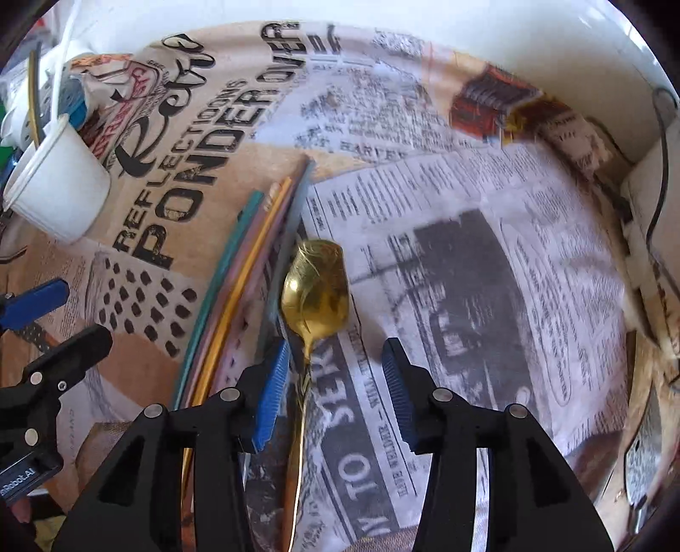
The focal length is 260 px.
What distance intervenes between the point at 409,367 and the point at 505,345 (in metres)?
0.075

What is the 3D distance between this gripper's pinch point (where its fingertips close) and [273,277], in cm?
5.0

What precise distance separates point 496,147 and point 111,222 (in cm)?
33.0

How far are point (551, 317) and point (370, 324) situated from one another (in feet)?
0.405

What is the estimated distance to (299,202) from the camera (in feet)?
0.497

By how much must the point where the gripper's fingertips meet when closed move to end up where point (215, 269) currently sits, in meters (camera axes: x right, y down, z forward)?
(-0.067, -0.043, 0.009)

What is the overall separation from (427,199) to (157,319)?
0.180 m

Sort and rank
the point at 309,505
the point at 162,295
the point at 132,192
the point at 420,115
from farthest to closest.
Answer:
the point at 420,115 → the point at 132,192 → the point at 162,295 → the point at 309,505

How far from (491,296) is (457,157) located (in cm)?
10.8

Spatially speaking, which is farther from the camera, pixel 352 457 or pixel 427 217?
pixel 427 217

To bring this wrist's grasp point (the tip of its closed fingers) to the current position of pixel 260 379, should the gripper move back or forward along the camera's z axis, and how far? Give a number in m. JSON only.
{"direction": "back", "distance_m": 0.042}

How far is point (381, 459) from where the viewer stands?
0.106 meters

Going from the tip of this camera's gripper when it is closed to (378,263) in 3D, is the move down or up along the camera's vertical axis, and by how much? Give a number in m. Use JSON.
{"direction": "up", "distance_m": 0.046}

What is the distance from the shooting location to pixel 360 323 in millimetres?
128

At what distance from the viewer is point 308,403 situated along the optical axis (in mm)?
116

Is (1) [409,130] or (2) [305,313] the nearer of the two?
(2) [305,313]

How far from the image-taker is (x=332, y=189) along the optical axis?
0.155 m

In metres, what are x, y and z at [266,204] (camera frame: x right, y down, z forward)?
(-0.040, -0.046, 0.151)

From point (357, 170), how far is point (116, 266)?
0.182 metres

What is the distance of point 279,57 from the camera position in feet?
0.702

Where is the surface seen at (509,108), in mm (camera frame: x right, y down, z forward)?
(195, -189, 191)

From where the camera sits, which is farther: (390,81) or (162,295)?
(390,81)

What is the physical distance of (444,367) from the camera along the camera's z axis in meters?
0.120

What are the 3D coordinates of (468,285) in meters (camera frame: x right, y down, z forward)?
(0.076, 0.003, 0.132)

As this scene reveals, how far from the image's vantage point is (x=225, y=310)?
0.419 ft

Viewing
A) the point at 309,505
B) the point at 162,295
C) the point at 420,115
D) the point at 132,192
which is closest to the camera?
the point at 309,505

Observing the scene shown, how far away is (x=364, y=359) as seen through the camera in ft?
0.400
